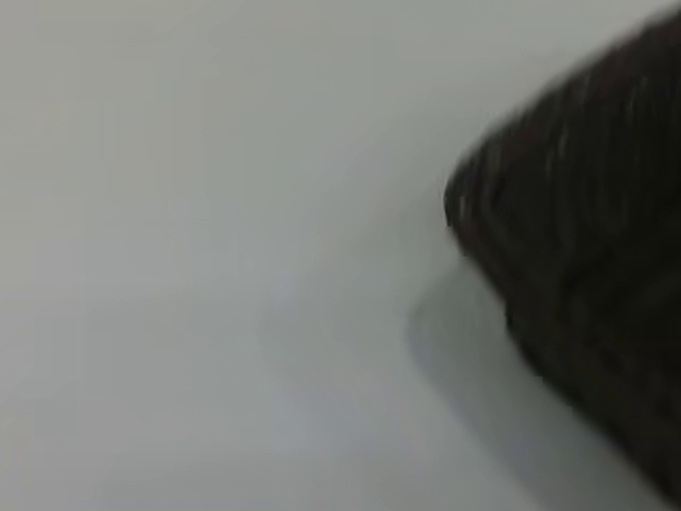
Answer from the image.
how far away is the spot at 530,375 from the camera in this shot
~19.4 inches
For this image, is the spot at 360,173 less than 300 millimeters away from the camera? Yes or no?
no
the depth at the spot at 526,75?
~23.4 inches
